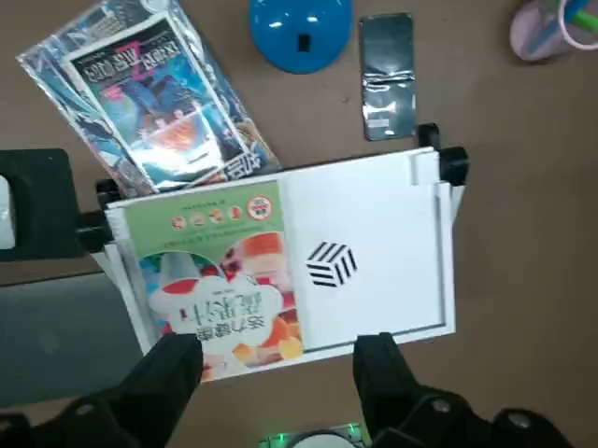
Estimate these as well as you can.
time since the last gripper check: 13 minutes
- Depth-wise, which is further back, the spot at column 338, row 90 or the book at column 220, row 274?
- the spot at column 338, row 90
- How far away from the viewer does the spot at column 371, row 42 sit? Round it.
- approximately 50 centimeters
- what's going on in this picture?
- a top-down view of a brown surface shows a white board with a green fruit-themed page and a striped hexagon on it, surrounded by a plastic-wrapped blue booklet, a round blue object and a cup, with black gripper fingers at the bottom.
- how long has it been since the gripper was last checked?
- it's been 13 minutes since the last gripper check.
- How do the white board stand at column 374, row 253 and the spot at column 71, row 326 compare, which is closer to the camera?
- the white board stand at column 374, row 253
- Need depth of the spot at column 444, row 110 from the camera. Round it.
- approximately 54 centimeters
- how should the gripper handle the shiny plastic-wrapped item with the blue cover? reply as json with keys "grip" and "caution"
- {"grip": "pinch it gently by an edge", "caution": "the plastic looks slick and loose, so avoid squeezing hard or creasing the cover"}
